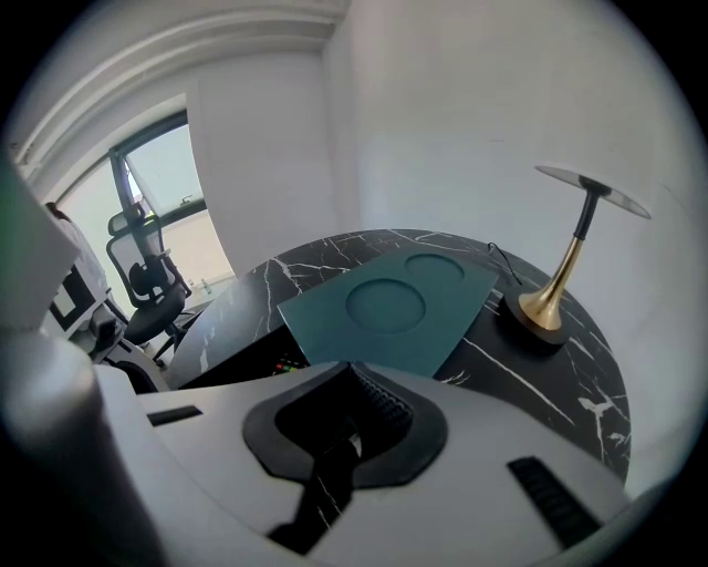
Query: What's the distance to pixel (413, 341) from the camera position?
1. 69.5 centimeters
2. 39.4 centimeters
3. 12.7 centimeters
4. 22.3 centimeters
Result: 3.
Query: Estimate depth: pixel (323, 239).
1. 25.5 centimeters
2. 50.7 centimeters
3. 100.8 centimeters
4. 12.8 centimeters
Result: 2.
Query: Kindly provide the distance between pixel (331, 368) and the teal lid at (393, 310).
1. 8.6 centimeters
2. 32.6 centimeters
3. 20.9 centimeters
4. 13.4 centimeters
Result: 1.
